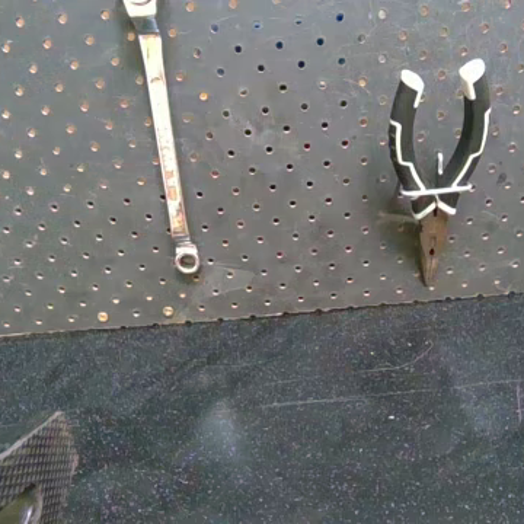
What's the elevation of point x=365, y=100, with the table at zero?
Its height is 15.8 cm.
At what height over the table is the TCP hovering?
The tips are 14.8 cm up.
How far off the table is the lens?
It's 22.8 cm up.
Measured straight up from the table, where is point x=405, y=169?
Its height is 12.4 cm.
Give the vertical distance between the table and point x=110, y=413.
Its height is 0.0 cm.
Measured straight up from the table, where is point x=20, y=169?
Its height is 13.4 cm.
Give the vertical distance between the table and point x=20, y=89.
It's 18.5 cm up.
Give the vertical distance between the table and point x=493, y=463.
It's 0.0 cm up.
